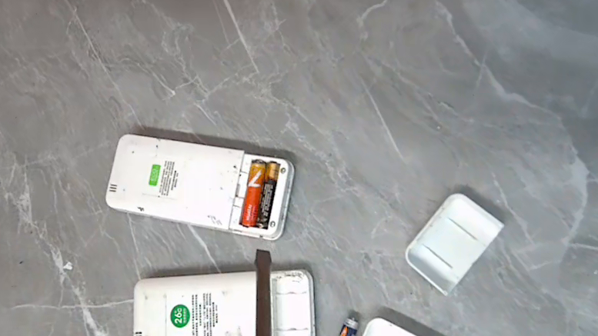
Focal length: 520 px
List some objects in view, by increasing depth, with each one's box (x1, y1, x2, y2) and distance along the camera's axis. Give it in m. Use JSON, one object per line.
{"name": "white plastic battery cover", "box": [406, 194, 503, 294], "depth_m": 0.338}
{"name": "white plastic battery cover", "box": [105, 135, 293, 241], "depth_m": 0.377}

